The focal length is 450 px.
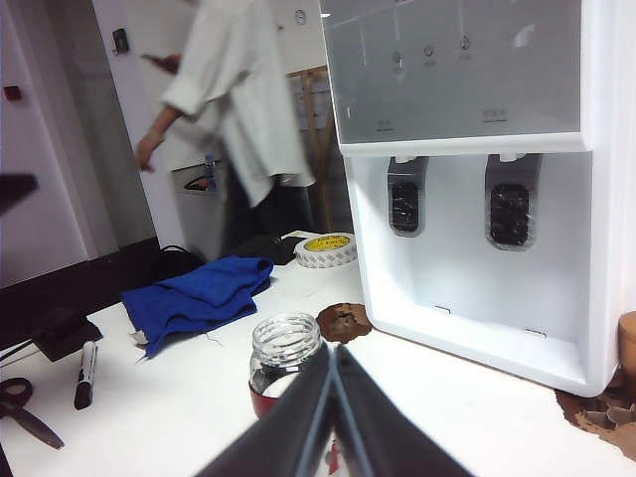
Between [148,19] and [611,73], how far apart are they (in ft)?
6.68

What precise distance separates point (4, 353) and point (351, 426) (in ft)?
2.46

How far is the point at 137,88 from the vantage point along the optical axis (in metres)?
2.02

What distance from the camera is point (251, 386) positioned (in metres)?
0.30

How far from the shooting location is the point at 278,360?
28.5cm

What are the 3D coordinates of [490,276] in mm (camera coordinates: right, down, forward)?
(165, 39, 449)

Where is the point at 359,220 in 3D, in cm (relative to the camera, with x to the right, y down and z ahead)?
(3.8, -1.9, 48.7)

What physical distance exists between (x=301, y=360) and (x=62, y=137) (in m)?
3.63

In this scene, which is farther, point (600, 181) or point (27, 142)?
point (27, 142)

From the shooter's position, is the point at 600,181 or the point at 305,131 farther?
the point at 305,131

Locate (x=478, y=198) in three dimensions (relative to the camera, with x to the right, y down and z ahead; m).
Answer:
(0.145, -0.037, 0.424)

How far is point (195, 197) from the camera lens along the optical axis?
2.06m

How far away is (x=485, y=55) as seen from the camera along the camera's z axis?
12.89 inches

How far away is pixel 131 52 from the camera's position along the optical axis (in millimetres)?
1938

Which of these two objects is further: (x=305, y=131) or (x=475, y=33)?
(x=305, y=131)

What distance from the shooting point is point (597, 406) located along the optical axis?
14.44 inches

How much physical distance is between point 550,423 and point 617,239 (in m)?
0.15

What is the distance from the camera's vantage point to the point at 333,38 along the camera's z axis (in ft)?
1.36

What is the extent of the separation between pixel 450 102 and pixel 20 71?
11.911 feet

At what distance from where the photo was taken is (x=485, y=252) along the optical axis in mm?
441

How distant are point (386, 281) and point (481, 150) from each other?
8.22 inches

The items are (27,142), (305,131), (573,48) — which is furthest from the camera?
(27,142)

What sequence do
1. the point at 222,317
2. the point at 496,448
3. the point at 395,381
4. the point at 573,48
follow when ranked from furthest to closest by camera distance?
the point at 222,317 → the point at 395,381 → the point at 496,448 → the point at 573,48
